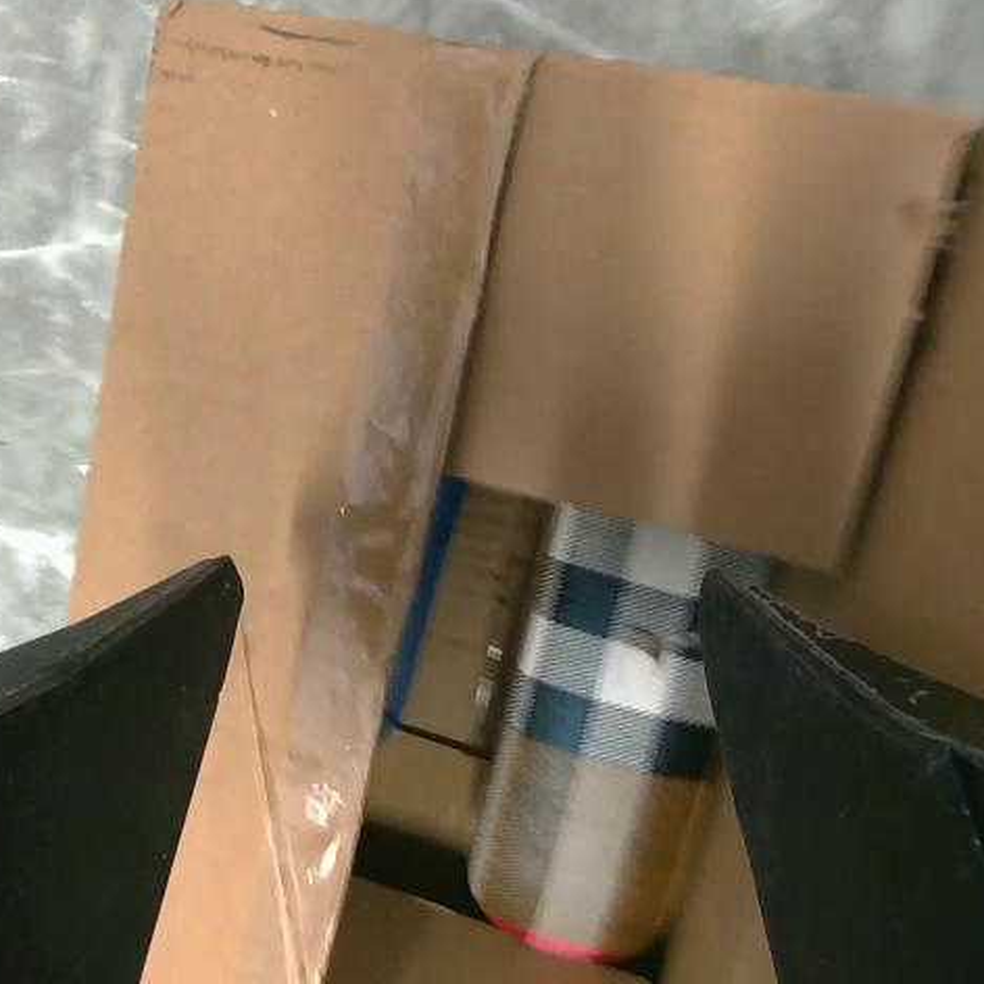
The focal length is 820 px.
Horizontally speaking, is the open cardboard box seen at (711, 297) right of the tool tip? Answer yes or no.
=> Yes
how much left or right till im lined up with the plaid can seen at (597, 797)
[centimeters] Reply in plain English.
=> Taken left-right from the claw, the plaid can seen at (597, 797) is located 3.3 cm to the right.
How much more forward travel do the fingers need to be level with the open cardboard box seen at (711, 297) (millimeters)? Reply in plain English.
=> In the pointing direction, the distance still to close between the jaws and the open cardboard box seen at (711, 297) is 39 mm.
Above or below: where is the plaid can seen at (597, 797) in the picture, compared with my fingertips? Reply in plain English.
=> In the picture, the plaid can seen at (597, 797) is below the fingertips.
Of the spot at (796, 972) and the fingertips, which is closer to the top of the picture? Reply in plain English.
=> The fingertips are closer to the top edge than the spot at (796, 972).
